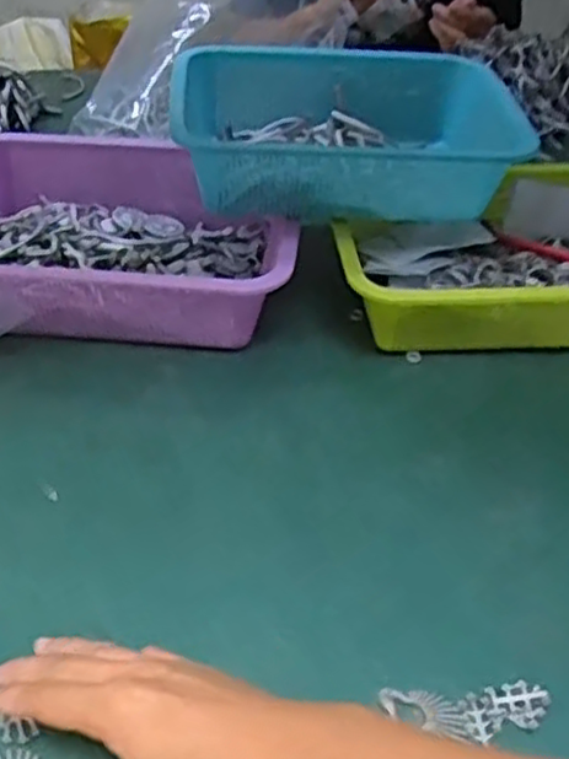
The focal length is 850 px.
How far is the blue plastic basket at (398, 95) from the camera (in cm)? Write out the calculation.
Edges: (168, 128), (540, 141)
Actual span ≈ 30.5 cm
Span in the image = √((540 - 168)² + (141 - 128)²) = 372 px
Distance = focal length × actual span / span in the image = 850 × 30.5 / 372 = 69.7 cm
